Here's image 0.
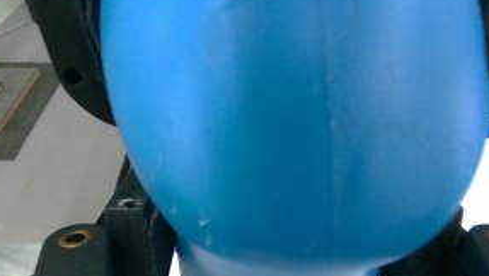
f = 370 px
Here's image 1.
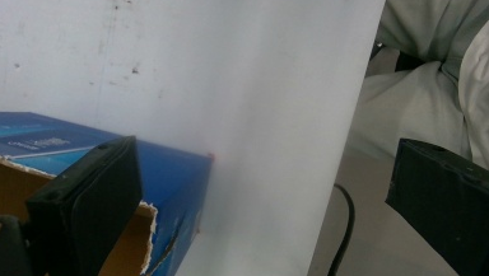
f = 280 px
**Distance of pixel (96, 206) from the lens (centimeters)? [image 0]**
Around 110.3 centimeters

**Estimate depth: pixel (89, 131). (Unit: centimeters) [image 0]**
Around 134.3 centimeters

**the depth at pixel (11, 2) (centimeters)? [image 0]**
Around 213.4 centimeters

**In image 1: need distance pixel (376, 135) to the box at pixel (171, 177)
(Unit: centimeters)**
Around 33.1 centimeters

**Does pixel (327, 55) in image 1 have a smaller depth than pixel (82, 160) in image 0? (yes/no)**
Yes

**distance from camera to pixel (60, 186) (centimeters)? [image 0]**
Around 115.9 centimeters

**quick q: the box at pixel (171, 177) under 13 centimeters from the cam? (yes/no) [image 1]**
No

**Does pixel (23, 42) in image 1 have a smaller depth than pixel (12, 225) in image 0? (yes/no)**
Yes

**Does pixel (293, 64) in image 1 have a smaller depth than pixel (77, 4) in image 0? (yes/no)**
No

